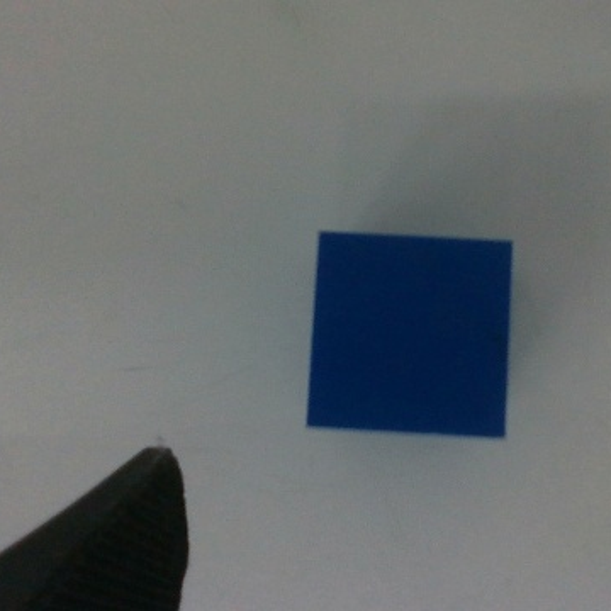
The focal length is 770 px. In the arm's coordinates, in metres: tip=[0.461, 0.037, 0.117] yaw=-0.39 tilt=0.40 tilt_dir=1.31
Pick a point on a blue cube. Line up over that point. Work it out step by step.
Blue cube: pixel (409, 333)
Going straight down, the gripper lands at: (417, 446)
Error right in the picture ≈ -0.002 m
Error up in the picture ≈ 0.027 m
Picture right, in the arm's axes = (cos(yaw), sin(yaw)) = (cos(-0.39), sin(-0.39)) = (0.925, -0.380)
Picture up, in the arm's axes = (-sin(yaw), cos(yaw)) = (0.380, 0.925)
Move = error right × picture right + error up × picture up = -0.002 × (0.925, -0.380) + 0.027 × (0.380, 0.925) = (0.008, 0.026) m
Target = tip + move = (0.461, 0.037) + (0.008, 0.026) = (0.469, 0.063) m
Distance to move = √(0.008² + 0.026²) = 0.027 m
Lined up already (within 0.02 m)? 0.027 ≥ 0.02, so no
